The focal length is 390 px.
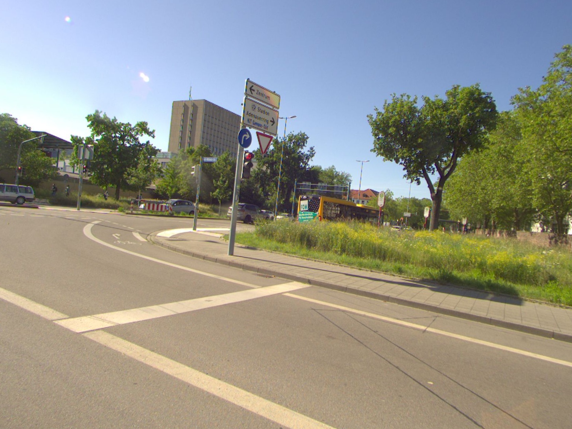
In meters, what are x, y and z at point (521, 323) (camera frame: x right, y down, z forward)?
(4.50, 2.02, 7.57)

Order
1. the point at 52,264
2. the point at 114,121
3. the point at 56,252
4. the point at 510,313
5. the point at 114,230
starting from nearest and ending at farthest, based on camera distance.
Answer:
the point at 52,264
the point at 510,313
the point at 56,252
the point at 114,230
the point at 114,121

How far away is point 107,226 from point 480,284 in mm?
14581

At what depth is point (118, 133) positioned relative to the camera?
54970 millimetres

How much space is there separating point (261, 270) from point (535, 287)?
758 centimetres

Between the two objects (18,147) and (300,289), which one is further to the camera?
(18,147)

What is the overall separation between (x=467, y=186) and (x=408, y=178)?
109 feet

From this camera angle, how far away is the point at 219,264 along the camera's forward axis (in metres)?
11.0

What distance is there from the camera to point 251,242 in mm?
14849

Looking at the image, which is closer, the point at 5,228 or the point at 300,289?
the point at 300,289

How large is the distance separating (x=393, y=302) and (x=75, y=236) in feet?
34.2

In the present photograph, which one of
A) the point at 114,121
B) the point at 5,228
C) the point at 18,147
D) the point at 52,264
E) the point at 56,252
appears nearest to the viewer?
the point at 52,264

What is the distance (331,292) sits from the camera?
896cm

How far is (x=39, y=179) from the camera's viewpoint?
47621mm

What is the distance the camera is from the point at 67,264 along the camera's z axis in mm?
7996

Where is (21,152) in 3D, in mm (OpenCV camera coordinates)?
(-26137, -5925, 38002)

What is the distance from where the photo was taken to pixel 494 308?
8.61 meters

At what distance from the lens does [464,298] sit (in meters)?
9.43

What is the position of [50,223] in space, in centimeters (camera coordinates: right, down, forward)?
(-948, 34, 1546)

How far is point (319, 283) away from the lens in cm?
954

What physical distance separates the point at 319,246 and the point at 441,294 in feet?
18.7

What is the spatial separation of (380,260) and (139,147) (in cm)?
4891
